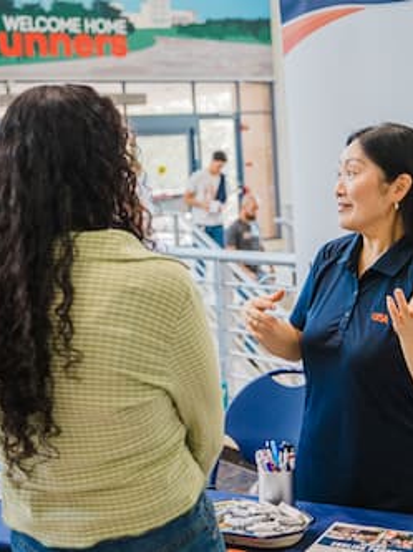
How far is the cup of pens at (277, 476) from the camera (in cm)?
195.5
